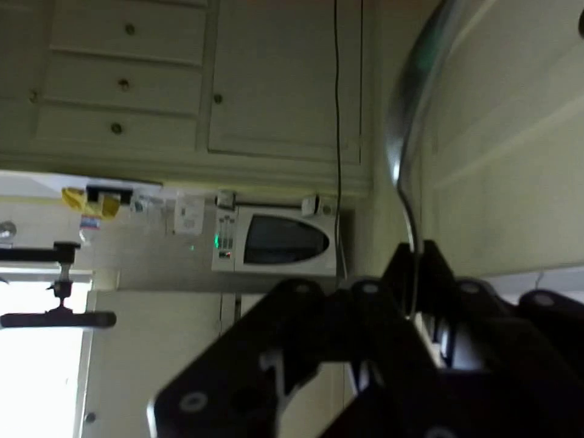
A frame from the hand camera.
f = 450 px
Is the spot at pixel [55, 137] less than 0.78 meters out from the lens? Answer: no
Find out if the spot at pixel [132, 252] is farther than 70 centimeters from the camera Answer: yes
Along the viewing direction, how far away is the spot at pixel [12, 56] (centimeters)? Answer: about 145.5 centimeters
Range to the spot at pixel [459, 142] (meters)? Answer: about 1.111 meters
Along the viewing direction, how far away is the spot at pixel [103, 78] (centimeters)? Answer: about 146.2 centimeters
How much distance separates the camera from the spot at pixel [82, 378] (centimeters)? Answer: about 149.7 centimeters
